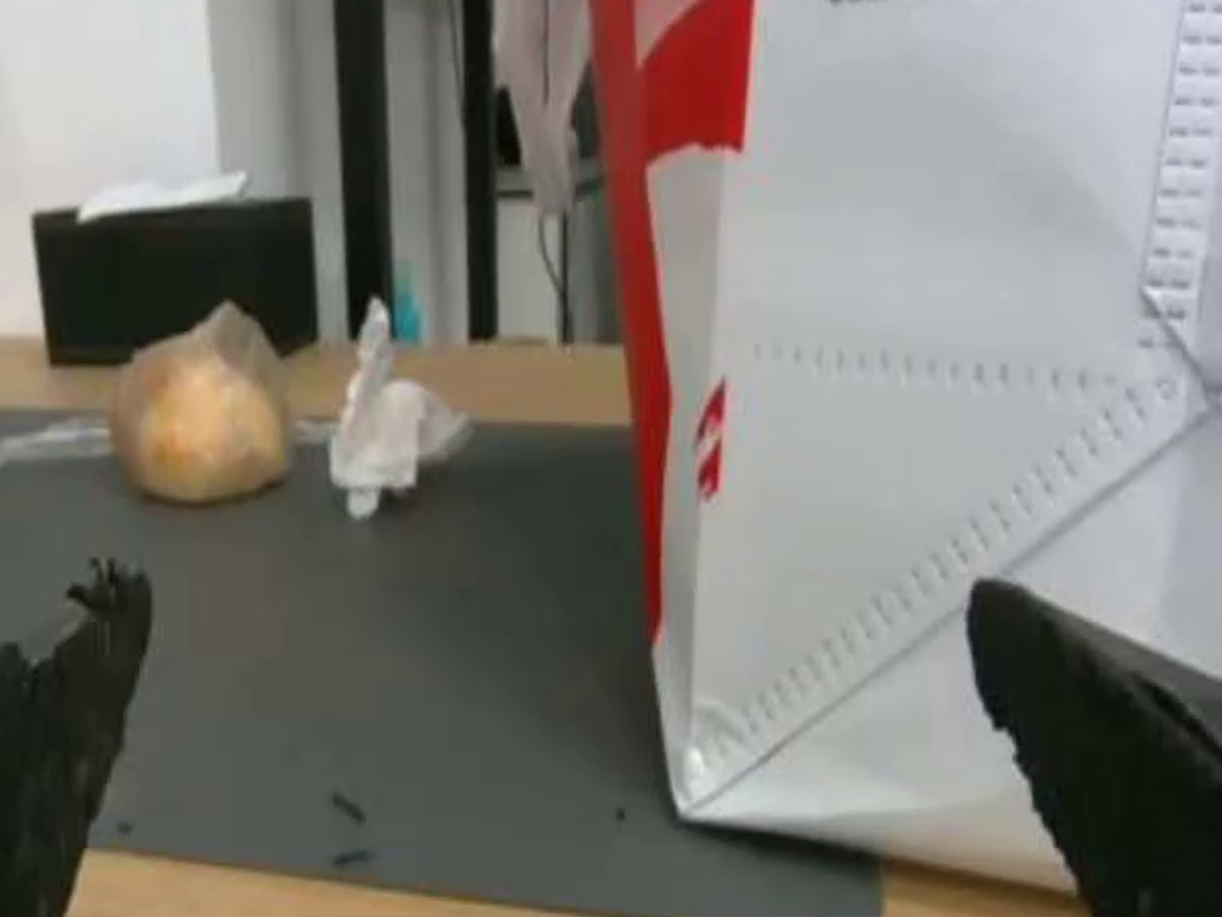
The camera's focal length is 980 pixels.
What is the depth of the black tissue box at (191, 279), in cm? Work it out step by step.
Actual size ≈ 23.4 cm
Opposite edges: (40, 289), (313, 272)
Size in pixels = √((313 − 40)² + (289 − 272)²) = 274 px
Depth = focal length × actual size / size in pixels = 980 × 23.4 / 274 = 83.7 cm
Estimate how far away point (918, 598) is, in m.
0.225
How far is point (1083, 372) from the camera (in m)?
0.204
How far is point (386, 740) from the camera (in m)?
0.310
